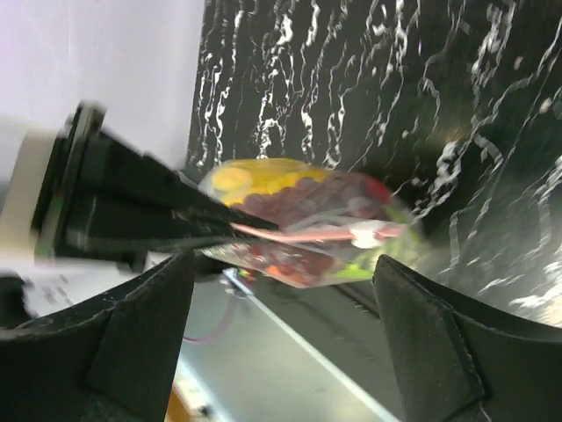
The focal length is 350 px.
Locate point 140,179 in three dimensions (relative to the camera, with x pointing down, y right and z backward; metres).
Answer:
(-0.018, -0.074, -0.176)

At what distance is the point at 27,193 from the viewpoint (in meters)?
0.163

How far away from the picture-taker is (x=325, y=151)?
1.626 feet

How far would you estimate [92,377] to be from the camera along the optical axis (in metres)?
0.073

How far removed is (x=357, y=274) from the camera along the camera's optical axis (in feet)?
0.847

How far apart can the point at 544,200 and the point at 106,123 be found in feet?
2.378

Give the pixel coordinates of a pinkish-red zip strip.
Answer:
(303,234)

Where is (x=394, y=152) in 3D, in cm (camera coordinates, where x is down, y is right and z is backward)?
(-7.6, 13.5, -42.2)

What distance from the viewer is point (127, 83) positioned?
67.7cm

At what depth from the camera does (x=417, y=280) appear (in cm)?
10.9

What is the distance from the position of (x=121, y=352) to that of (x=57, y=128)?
69.2 cm

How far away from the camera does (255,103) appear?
586mm

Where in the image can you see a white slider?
(362, 236)

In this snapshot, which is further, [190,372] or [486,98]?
[190,372]

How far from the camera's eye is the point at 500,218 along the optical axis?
13.76 inches

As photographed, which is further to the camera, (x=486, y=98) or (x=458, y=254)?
(x=458, y=254)

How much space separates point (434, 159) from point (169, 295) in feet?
1.162

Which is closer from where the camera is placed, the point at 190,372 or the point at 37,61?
the point at 37,61

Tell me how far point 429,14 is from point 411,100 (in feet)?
0.298
